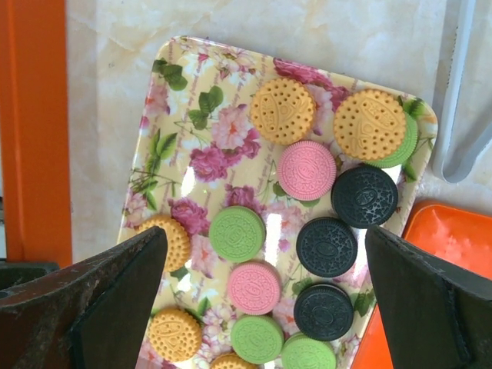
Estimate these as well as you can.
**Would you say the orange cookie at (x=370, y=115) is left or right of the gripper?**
Right.

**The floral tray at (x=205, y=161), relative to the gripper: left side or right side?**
Left.

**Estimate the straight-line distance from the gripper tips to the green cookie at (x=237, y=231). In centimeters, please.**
About 11.7 cm.

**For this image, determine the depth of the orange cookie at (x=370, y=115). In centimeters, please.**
About 22.4 cm.

